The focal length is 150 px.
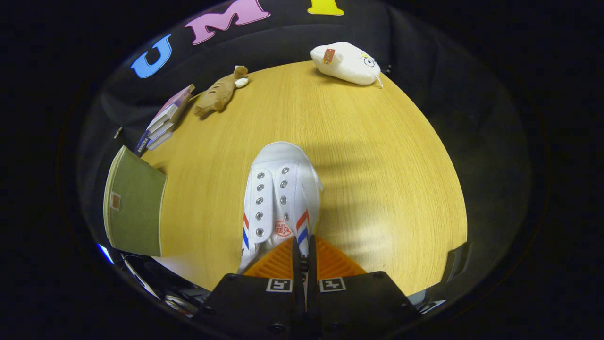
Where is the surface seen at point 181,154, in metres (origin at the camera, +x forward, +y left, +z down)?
(0.333, 0.355, -0.070)

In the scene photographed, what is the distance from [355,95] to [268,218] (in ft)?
1.118

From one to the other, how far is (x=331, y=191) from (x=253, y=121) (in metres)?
0.253

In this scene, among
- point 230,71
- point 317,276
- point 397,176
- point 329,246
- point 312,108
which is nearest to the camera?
point 317,276

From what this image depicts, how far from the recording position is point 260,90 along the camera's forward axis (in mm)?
390

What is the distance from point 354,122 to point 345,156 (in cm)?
8.9

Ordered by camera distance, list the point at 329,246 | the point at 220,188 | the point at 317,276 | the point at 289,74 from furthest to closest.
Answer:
the point at 289,74
the point at 220,188
the point at 329,246
the point at 317,276

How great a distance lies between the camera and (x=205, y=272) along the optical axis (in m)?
0.177

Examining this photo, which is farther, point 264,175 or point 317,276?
point 264,175

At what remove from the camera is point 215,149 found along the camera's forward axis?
301 mm

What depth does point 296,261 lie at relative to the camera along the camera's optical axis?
9.7cm

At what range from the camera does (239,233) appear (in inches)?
8.07

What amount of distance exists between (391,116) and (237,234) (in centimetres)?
36.7

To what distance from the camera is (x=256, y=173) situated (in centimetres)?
16.6

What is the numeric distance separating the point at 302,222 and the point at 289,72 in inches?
21.67

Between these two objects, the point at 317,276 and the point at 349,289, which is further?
the point at 317,276

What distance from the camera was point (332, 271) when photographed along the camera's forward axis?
82 millimetres

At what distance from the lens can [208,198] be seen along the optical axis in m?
0.245

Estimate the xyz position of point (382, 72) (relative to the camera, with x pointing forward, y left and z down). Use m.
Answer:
(0.624, -0.449, -0.696)

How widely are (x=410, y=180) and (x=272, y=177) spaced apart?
19.4 centimetres

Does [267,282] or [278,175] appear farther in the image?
[278,175]

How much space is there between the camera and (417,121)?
0.780 ft

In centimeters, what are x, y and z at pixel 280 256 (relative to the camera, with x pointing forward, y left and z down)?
(10.4, 2.0, 7.2)
